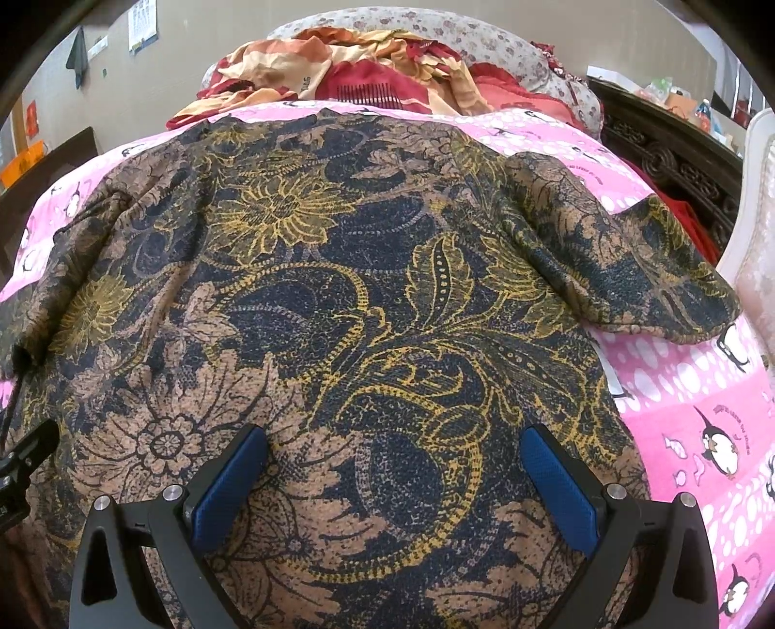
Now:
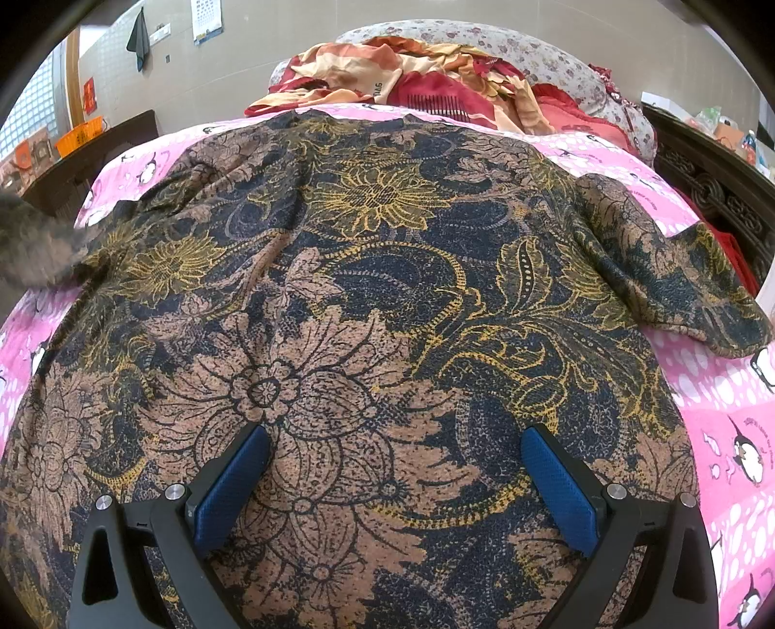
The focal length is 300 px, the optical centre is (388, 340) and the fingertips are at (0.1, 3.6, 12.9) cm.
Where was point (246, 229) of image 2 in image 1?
[151, 264]
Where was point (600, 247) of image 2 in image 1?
[534, 235]
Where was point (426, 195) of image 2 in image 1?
[330, 200]
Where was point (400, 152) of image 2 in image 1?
[306, 153]
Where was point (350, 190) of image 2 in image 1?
[249, 207]
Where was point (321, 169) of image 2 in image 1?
[224, 184]
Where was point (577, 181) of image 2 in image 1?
[506, 162]
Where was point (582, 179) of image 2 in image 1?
[512, 159]
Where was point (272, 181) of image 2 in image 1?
[177, 204]
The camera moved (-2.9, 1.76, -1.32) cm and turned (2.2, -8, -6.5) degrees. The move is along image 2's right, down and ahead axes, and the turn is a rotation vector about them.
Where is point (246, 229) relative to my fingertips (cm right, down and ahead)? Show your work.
Match in image 1: (151, 264)
Lens distortion: too large to triangulate
Depth by eye ≈ 18.2 cm
Right of the camera ≈ -9.9 cm
Down from the camera ≈ -7.7 cm
Offset = (right, down, depth) − fingertips = (-9.9, -7.7, 18.2) − (0.1, 3.6, 12.9) = (-10.0, -11.3, 5.3) cm
Between the fingers? no
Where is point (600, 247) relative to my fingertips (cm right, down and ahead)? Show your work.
Match in image 1: (534, 235)
Lens distortion: too large to triangulate
Depth by eye ≈ 16.0 cm
Right of the camera ≈ 14.5 cm
Down from the camera ≈ -6.4 cm
Offset = (right, down, depth) − fingertips = (14.5, -6.4, 16.0) − (0.1, 3.6, 12.9) = (14.4, -10.0, 3.1) cm
Between the fingers? no
